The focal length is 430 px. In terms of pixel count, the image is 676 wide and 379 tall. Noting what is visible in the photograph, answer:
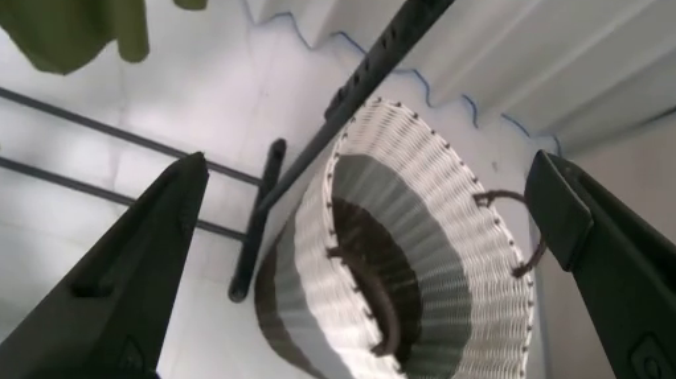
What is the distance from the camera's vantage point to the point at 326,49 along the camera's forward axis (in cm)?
127.7

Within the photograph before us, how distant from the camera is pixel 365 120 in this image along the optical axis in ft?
2.417

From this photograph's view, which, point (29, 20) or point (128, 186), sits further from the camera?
point (128, 186)

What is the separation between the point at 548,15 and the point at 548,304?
80.3cm

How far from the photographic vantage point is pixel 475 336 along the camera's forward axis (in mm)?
753

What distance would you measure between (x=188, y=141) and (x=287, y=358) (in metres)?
0.536

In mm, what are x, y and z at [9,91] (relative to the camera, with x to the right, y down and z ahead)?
(-690, -206, 878)

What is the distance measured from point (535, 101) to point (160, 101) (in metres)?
1.139

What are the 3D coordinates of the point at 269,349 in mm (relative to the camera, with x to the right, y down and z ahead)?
(-147, 341, 924)

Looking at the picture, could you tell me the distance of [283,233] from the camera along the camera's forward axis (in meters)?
0.790

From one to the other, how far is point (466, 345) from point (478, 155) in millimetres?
795

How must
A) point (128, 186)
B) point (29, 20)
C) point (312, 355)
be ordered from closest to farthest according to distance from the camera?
1. point (29, 20)
2. point (312, 355)
3. point (128, 186)

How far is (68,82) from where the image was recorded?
939mm

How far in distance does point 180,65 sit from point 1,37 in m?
0.375

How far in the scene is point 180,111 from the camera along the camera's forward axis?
1.023 meters

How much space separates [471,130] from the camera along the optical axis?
4.721 ft

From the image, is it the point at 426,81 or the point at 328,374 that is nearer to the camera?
the point at 328,374

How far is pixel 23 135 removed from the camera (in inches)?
34.17

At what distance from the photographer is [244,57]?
1.149m

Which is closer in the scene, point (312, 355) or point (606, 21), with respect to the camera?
point (312, 355)

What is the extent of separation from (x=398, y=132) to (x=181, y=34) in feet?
2.246

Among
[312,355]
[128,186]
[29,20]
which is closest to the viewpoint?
[29,20]

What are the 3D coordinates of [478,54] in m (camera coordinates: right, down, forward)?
(0.395, -0.382, 1.193)
